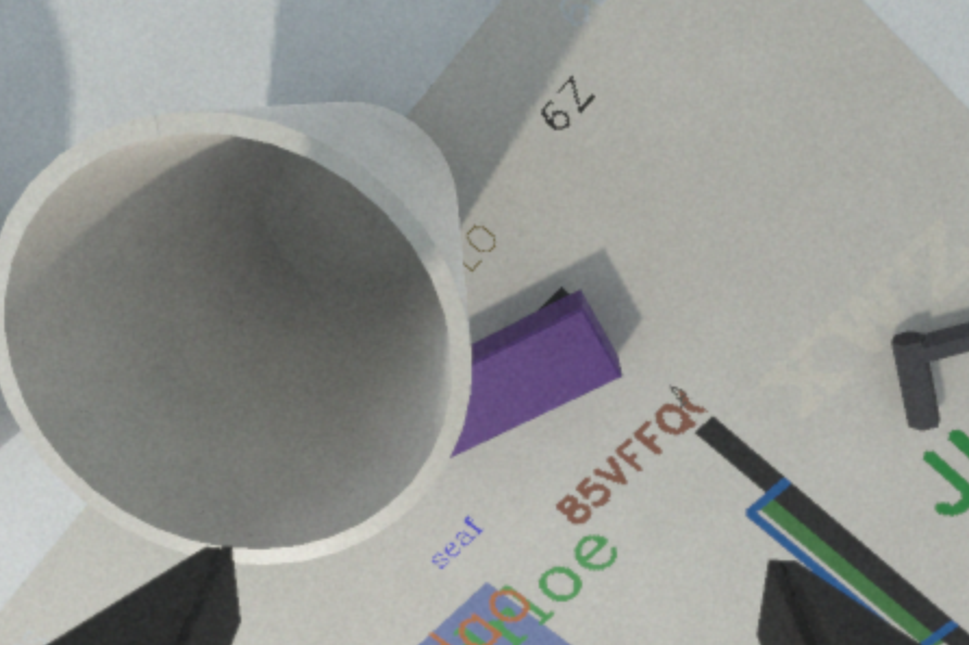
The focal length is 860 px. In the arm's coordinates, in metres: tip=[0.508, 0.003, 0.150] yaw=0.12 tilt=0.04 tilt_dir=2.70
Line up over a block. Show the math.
Block: at (535, 368)
Going straight down, the gripper lands at: (519, 300)
Gap right in the picture ~ 0.006 m
Gap up in the picture ~ -0.013 m
Picture right, in the arm's axes = (cos(yaw), sin(yaw)) = (cos(0.12), sin(0.12)) = (0.993, 0.120)
Picture up, in the arm's axes = (-sin(yaw), cos(yaw)) = (-0.120, 0.993)
Move = gap right * picture right + gap up * picture up = 0.006 * (0.993, 0.120) + (-0.013) * (-0.120, 0.993) = (0.008, -0.012) m
Target = tip + move = (0.508, 0.003) + (0.008, -0.012) = (0.516, -0.009) m
Distance to move = sqrt(0.008**2 + (-0.012)**2) = 0.014 m
Lined up before the move (within 0.02 m)? 0.014 < 0.02, so yes
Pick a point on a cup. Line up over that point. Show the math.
Cup: at (240, 324)
Going straight down, the gripper lands at: (519, 300)
Gap right in the picture ~ -0.063 m
Gap up in the picture ~ 0.007 m (measured in the arm's xy plane; from this camera angle, the point appears below the landing spot)
Picture right, in the arm's axes = (cos(yaw), sin(yaw)) = (cos(0.12), sin(0.12)) = (0.993, 0.120)
Picture up, in the arm's axes = (-sin(yaw), cos(yaw)) = (-0.120, 0.993)
Move = gap right * picture right + gap up * picture up = -0.063 * (0.993, 0.120) + 0.007 * (-0.120, 0.993) = (-0.063, -0.001) m
Target = tip + move = (0.508, 0.003) + (-0.063, -0.001) = (0.445, 0.002) m
Distance to move = sqrt((-0.063)**2 + (-0.001)**2) = 0.063 m
Lined up before the move (within 0.02 m)? 0.063 >= 0.02, so no
